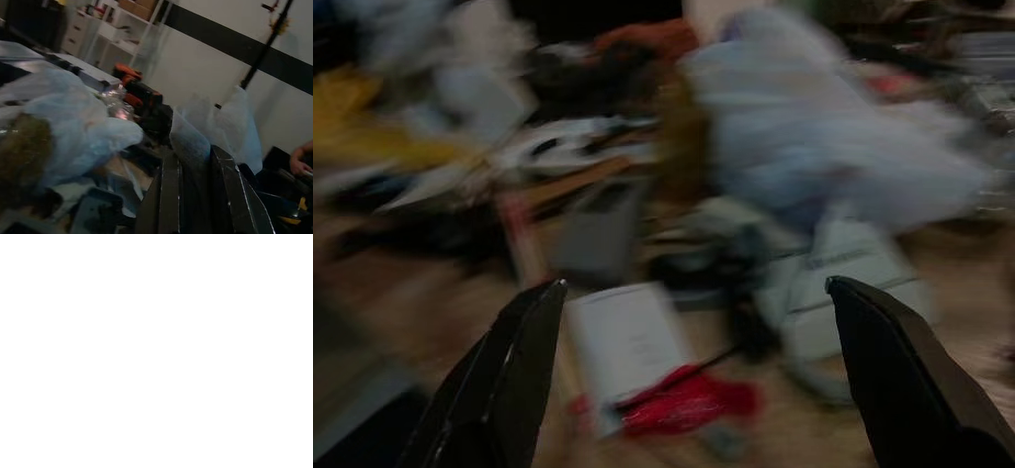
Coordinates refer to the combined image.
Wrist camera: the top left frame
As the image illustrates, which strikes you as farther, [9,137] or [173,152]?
[9,137]

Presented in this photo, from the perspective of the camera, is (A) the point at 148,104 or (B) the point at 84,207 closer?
(B) the point at 84,207

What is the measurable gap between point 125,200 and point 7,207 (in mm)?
138

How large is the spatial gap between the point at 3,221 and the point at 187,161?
208 mm

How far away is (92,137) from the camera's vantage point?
31.0 cm

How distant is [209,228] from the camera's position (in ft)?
0.282

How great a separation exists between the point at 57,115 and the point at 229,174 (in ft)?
0.767

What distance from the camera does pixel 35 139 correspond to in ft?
0.829

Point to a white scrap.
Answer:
(221, 122)

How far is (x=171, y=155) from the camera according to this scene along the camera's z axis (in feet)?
0.313

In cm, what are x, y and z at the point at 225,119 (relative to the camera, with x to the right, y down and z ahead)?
(3.5, 0.1, 12.3)

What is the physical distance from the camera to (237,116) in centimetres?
12.6

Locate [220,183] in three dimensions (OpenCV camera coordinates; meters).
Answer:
(0.021, 0.021, 0.080)

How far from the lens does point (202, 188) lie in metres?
0.090

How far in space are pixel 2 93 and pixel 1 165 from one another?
0.090 m

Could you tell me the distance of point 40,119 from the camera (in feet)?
0.843

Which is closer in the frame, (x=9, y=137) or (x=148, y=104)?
(x=9, y=137)

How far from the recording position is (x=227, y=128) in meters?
0.121
